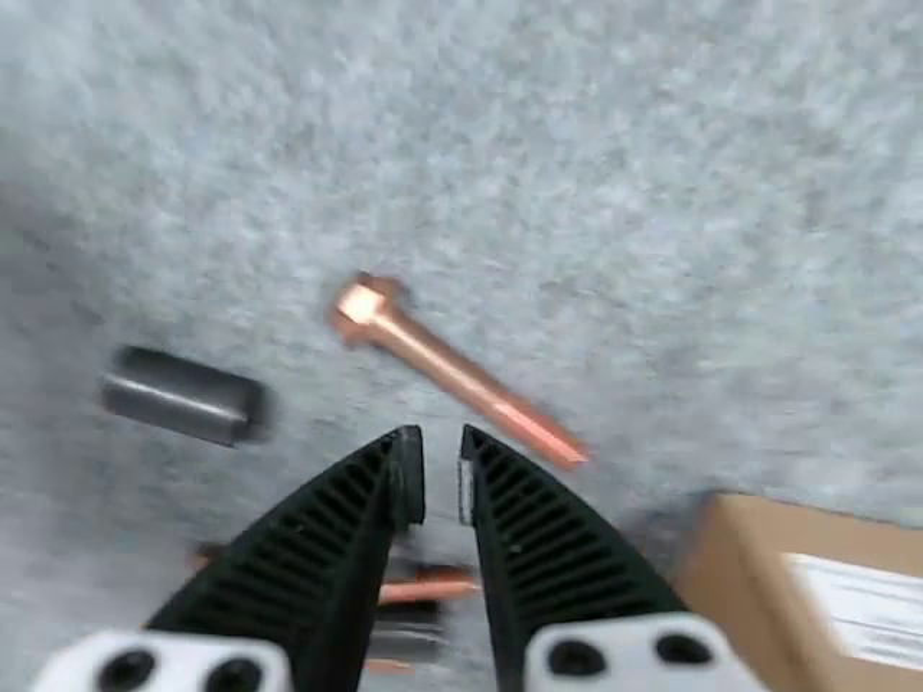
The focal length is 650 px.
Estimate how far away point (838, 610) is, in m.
0.130
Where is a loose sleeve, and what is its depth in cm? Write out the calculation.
Location: (182, 397)
Edges: (106, 372), (272, 422)
Span in the image = √((272 − 106)² + (422 − 372)²) = 173 px
Physical span ≈ 4.1 cm
Depth = focal length × physical span ÷ span in the image = 650 × 4.1 ÷ 173 = 15.4 cm
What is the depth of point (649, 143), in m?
0.133
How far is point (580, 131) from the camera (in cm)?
13.4
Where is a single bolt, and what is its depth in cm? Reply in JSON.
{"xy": [455, 372], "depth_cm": 15.3}
